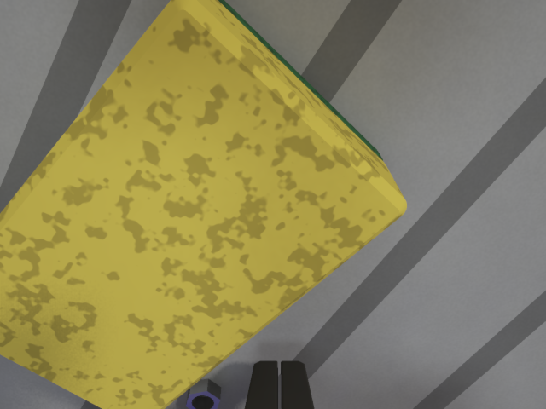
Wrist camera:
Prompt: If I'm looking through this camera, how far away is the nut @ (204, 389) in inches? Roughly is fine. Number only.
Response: 6

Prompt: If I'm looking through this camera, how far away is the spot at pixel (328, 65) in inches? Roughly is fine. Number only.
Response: 4

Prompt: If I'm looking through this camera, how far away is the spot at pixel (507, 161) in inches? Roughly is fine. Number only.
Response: 5

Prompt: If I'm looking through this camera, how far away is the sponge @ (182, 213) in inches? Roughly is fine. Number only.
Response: 4

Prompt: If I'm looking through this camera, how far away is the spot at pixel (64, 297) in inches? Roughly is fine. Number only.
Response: 4

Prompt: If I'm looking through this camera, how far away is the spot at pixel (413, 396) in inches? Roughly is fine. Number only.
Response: 6

